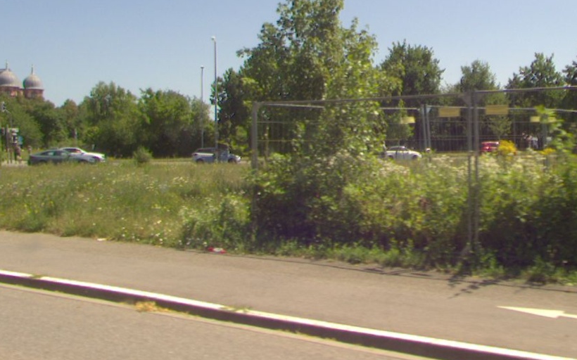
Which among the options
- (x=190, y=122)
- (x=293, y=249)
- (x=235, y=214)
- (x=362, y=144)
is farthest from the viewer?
(x=190, y=122)

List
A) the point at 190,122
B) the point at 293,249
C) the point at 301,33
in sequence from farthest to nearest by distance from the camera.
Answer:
the point at 190,122, the point at 301,33, the point at 293,249

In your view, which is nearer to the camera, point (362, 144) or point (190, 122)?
point (362, 144)

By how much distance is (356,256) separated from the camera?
824cm

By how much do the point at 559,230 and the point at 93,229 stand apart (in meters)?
7.41

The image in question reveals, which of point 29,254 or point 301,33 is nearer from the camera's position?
point 29,254

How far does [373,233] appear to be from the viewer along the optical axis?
8806 millimetres

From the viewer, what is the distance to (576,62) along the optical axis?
6151 centimetres

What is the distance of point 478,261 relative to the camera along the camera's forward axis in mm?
7445

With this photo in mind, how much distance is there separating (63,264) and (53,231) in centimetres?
330

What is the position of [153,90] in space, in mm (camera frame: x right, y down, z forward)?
(-14909, -9765, 79901)

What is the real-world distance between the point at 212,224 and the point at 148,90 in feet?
236

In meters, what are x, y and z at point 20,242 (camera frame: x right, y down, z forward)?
(-3.99, 0.89, 11.14)

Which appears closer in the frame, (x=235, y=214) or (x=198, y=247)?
(x=198, y=247)

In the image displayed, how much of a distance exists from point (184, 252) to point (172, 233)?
2.91 ft

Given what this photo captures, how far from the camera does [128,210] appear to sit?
41.4 ft

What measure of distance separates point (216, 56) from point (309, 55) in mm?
40040

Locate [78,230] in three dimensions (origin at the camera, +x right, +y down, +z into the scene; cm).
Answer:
(-335, 76, 1178)

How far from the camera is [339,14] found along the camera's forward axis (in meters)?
17.3

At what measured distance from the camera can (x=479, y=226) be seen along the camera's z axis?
7789 millimetres

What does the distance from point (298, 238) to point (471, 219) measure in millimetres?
2604

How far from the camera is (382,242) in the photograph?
347 inches

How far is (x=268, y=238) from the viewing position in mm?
9646
